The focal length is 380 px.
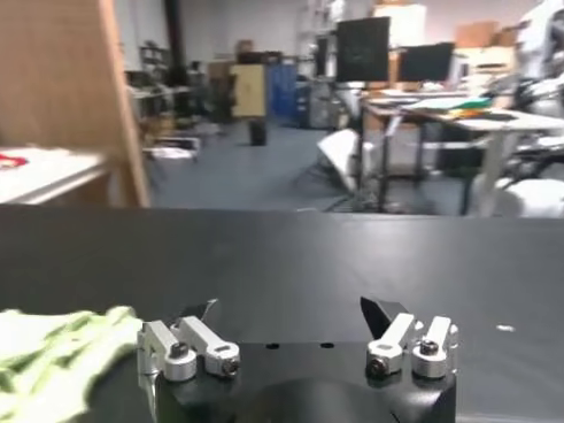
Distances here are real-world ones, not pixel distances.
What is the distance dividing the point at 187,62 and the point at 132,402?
7895 millimetres

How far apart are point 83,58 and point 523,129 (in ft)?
5.314

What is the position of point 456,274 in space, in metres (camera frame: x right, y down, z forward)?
(0.197, 0.071, 0.429)

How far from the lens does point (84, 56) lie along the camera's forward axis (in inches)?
54.98

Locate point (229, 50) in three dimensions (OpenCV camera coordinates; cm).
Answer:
(-102.4, -311.2, 731.2)

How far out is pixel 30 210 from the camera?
67.1cm

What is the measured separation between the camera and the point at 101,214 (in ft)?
2.105

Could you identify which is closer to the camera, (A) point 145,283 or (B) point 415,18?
(A) point 145,283

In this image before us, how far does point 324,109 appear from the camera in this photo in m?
6.366

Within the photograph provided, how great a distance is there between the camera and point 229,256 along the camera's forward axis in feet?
1.589

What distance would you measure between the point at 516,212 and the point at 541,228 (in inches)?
85.64

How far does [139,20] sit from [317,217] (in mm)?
7021

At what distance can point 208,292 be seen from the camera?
41.1 centimetres

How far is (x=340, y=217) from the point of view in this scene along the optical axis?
589 millimetres

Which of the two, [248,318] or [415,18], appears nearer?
[248,318]

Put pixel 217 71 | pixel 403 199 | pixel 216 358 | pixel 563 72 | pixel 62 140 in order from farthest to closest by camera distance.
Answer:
pixel 217 71
pixel 403 199
pixel 563 72
pixel 62 140
pixel 216 358

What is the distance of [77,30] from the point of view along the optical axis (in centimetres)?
136.1

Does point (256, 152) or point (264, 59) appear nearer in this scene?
point (256, 152)

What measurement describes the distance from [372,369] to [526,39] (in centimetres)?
282.0

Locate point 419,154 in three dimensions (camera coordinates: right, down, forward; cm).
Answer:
(120.7, -49.7, 334.4)

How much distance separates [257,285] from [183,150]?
463.6 cm

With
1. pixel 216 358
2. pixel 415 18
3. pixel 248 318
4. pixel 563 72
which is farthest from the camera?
pixel 415 18

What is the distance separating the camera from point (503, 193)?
2471 mm
